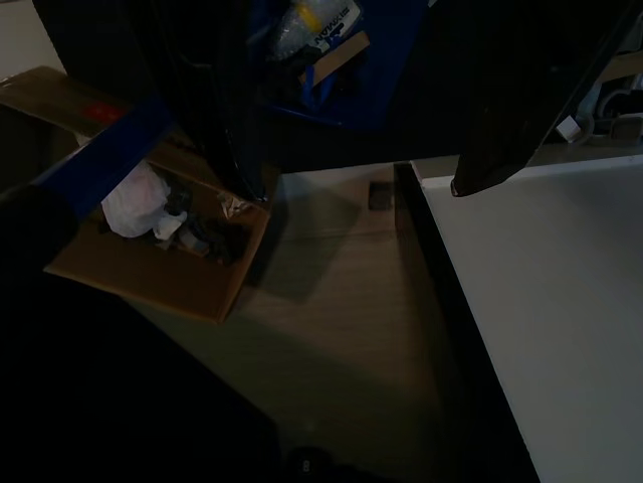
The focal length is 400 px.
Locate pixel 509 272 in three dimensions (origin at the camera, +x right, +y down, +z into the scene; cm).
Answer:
(23.2, 3.2, 49.0)

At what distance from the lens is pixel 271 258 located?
0.871 metres

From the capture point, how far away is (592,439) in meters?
0.328

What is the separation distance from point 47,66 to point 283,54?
1.272 ft

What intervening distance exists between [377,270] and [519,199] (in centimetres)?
34.1

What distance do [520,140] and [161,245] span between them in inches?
30.70

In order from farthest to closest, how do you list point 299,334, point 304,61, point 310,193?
1. point 299,334
2. point 310,193
3. point 304,61

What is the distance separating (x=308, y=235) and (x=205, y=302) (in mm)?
244

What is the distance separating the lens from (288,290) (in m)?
0.913

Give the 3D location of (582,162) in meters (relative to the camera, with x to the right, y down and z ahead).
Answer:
(0.429, -0.137, 0.653)

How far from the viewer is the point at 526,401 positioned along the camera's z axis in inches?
14.14

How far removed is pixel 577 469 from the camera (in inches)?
12.28

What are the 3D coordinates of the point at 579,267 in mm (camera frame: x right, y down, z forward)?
(312, 25, 481)

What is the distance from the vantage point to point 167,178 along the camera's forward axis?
0.694 meters

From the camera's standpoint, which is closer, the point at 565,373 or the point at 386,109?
the point at 565,373

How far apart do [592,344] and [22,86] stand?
2.577 ft

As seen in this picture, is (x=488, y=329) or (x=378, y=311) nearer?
(x=488, y=329)

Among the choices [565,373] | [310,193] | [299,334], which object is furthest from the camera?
[299,334]

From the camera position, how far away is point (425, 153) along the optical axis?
726mm

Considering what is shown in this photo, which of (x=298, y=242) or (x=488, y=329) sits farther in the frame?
(x=298, y=242)

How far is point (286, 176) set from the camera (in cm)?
76.6

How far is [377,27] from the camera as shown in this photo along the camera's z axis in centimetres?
61.3

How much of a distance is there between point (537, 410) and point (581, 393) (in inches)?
1.79
